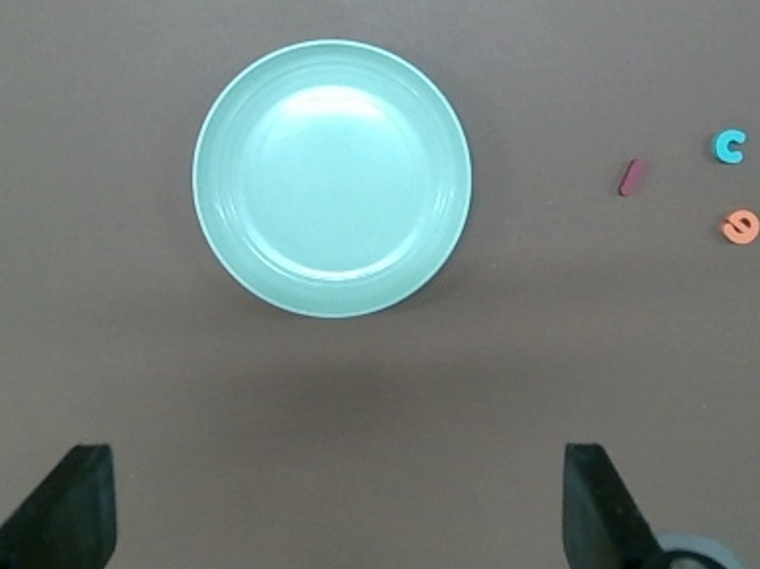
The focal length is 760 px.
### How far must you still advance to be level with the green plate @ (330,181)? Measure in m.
approx. 0.397 meters

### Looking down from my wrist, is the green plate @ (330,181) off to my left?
yep

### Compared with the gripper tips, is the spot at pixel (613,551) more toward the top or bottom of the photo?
bottom

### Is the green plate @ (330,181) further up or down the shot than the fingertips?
up

